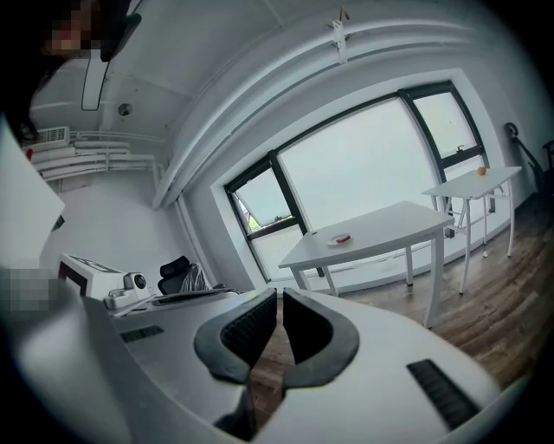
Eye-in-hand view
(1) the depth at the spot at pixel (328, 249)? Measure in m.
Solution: 0.65
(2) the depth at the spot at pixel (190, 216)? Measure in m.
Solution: 1.99
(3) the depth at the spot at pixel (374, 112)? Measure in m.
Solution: 0.97
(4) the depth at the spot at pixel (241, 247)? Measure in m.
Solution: 1.78
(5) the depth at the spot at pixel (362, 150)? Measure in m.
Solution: 1.14
